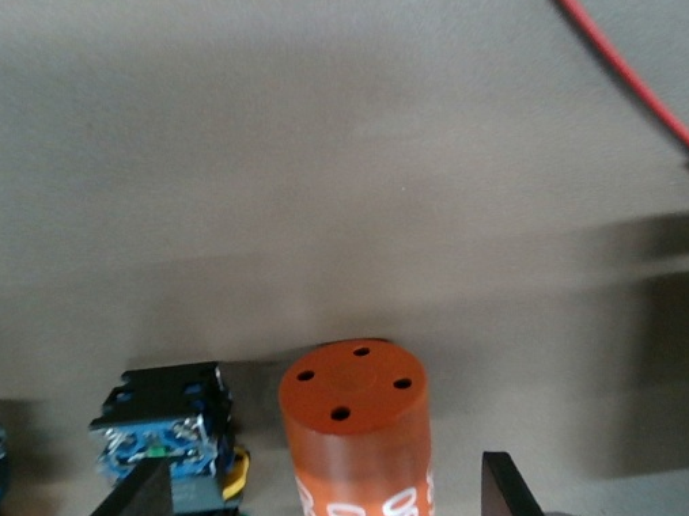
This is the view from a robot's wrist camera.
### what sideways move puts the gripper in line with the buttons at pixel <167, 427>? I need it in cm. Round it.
Left by 5 cm

